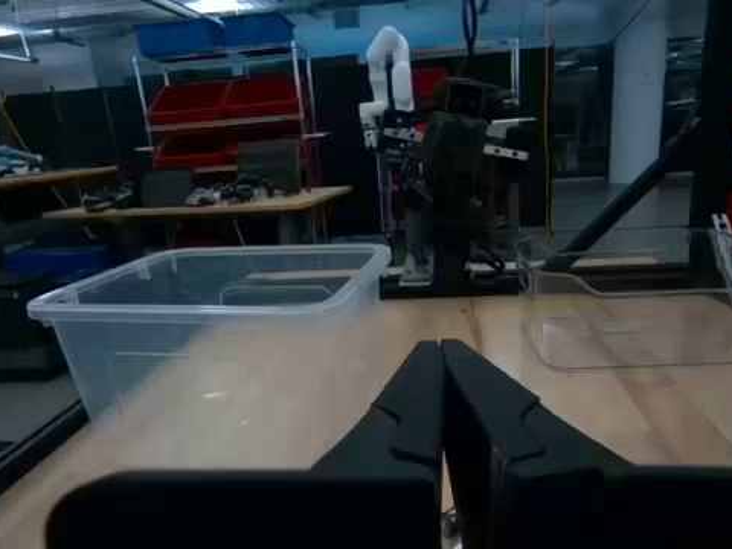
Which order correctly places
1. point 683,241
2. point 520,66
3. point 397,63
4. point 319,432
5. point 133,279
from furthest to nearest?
point 520,66 > point 397,63 > point 683,241 > point 133,279 > point 319,432

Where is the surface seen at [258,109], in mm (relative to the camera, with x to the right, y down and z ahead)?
(-747, -1154, 3485)

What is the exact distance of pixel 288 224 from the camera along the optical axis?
2.906 m

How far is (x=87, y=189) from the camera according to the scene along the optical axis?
10.866 feet

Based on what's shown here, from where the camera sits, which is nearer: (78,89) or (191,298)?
(191,298)

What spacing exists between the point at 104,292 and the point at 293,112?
321.8cm

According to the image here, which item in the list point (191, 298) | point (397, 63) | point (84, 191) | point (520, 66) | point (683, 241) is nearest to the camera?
point (191, 298)

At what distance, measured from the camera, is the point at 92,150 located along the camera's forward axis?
3.931 m

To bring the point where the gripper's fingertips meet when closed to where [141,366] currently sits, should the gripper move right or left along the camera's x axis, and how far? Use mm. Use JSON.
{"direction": "left", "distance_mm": 178}

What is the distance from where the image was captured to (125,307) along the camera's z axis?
1.141ft

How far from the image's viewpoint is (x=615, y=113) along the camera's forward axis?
12.865 ft

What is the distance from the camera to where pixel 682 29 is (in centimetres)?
364.3

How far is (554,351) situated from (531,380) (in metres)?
0.076

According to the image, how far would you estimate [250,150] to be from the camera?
3274 mm

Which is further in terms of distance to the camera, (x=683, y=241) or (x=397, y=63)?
(x=397, y=63)

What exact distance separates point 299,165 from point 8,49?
2995 millimetres

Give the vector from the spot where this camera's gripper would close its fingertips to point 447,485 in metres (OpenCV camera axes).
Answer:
(0.044, 0.133, 0.245)

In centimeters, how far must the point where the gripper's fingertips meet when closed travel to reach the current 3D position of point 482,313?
59.0

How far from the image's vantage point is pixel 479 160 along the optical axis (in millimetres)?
576

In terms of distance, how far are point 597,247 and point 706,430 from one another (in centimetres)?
46.4

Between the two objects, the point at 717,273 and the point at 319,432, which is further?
the point at 717,273

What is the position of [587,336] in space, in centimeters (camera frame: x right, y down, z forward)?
(26.5, 7.4, 57.5)

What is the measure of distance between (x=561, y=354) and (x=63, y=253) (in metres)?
3.308

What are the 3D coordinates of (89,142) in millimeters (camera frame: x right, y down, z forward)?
(-2160, -1030, 3937)

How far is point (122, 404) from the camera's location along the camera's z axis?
39.2 cm

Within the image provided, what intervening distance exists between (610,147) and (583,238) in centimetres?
383.3

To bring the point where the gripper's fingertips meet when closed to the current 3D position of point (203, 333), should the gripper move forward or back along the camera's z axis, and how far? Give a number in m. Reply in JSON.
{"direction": "forward", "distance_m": 0.227}
